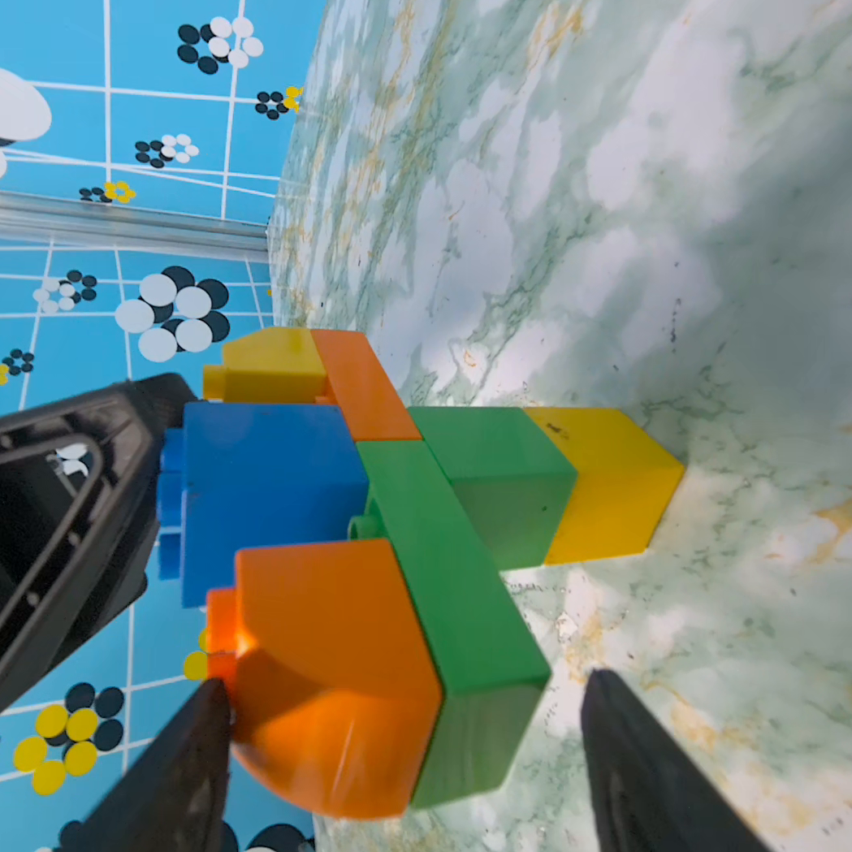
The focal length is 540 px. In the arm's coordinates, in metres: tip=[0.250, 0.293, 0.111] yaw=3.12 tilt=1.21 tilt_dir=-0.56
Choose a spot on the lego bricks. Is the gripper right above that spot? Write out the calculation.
Lego bricks: at (324, 680)
Spot straight below the gripper: (396, 707)
Error right in the picture: about 0.013 m (as if seen from straight overhead; perspective puts the point's pixel left of the landing spot)
Error up in the picture: about 0.012 m
Picture right, in the arm's axes = (cos(yaw), sin(yaw)) = (cos(3.12), sin(3.12)) = (-1.000, 0.022)
Picture up, in the arm's axes = (-sin(yaw), cos(yaw)) = (-0.022, -1.000)
Move = error right * picture right + error up * picture up = 0.013 * (-1.000, 0.022) + 0.012 * (-0.022, -1.000) = (-0.013, -0.012) m
Goal = tip + move = (0.250, 0.293) + (-0.013, -0.012) = (0.237, 0.281) m
Length of the move = sqrt((-0.013)^2 + (-0.012)^2) = 0.018 m
Lined up (within 0.02 m)? 0.018 < 0.02, so yes
